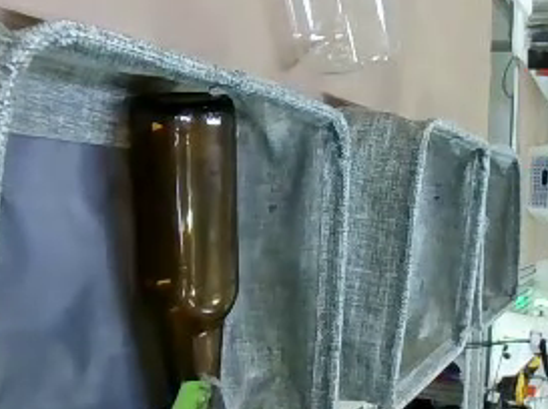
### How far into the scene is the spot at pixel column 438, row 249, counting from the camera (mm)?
Roughly 765 mm from the viewpoint.

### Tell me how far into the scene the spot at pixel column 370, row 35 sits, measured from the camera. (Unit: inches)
Around 26.8 in.

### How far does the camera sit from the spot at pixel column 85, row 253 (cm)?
Close to 35.8 cm.

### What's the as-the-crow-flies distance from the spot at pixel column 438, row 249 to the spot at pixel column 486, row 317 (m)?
Close to 0.184 m.

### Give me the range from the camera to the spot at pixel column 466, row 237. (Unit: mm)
Around 753 mm.

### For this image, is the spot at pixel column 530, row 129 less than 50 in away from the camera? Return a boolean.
false

